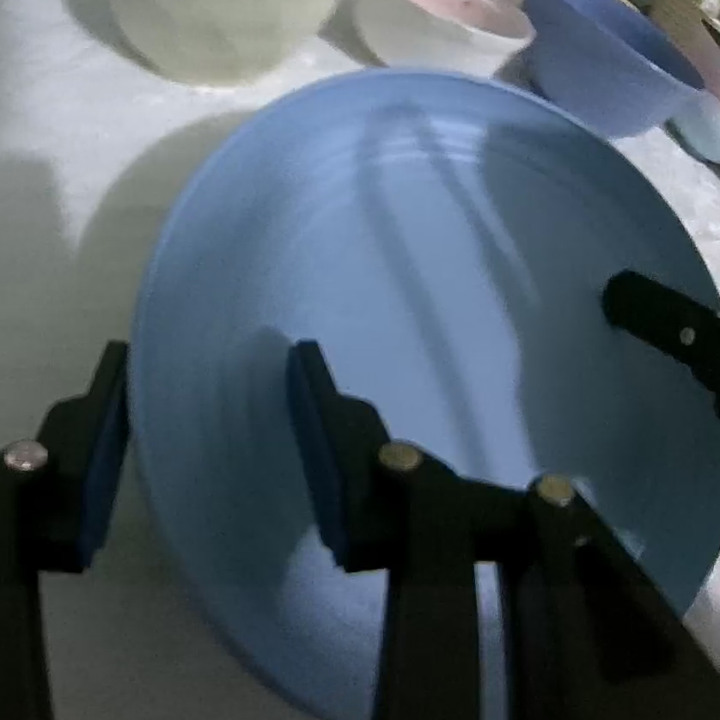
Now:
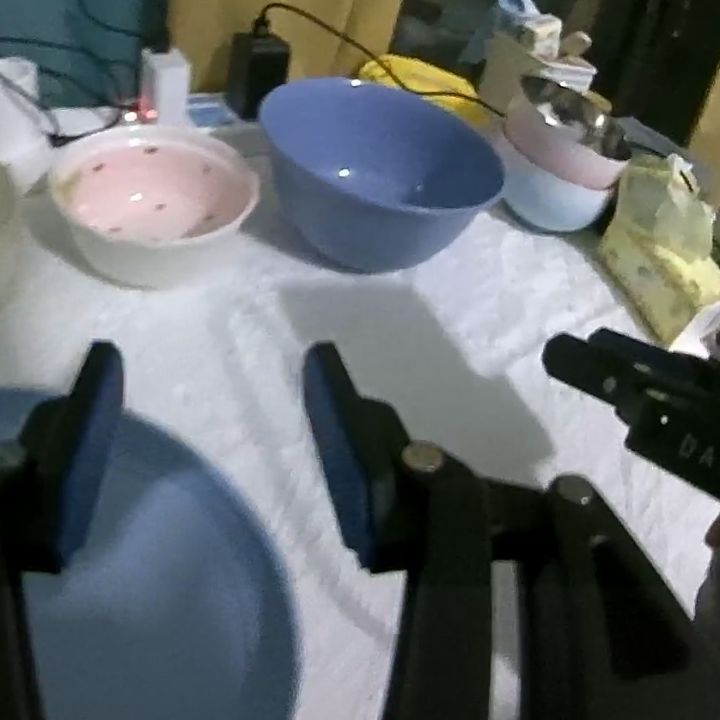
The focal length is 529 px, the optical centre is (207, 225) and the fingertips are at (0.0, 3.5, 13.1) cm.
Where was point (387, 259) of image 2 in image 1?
[606, 122]
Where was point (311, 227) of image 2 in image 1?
[553, 71]
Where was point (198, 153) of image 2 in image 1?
out of view
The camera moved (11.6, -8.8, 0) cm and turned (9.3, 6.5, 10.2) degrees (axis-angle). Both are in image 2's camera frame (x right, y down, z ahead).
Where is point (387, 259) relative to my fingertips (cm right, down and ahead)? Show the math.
Match in image 1: (606, 122)
Lens distortion: too large to triangulate
Estimated depth ≈ 30.7 cm
Right of the camera ≈ 10.9 cm
Down from the camera ≈ 2.1 cm
From the fingertips = (right, down, depth) − fingertips = (10.9, 2.1, 30.7) − (0.0, 3.5, 13.1) = (10.9, -1.4, 17.6) cm
Is that point where the fingertips would close? no
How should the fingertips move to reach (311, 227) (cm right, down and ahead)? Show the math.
Match in image 1: (553, 71)
Lens distortion: too large to triangulate
Estimated depth ≈ 31.2 cm
Right of the camera = (x − centre x) × depth / focal length = (311 − 207) × 31.2 / 529 = 6.1 cm
Down from the camera = (y − centre y) × depth / focal length = (227 − 225) × 31.2 / 529 = 0.1 cm
From the fingertips = (right, down, depth) − fingertips = (6.1, 0.1, 31.2) − (0.0, 3.5, 13.1) = (6.1, -3.4, 18.1) cm
Is that point where the fingertips would close? no
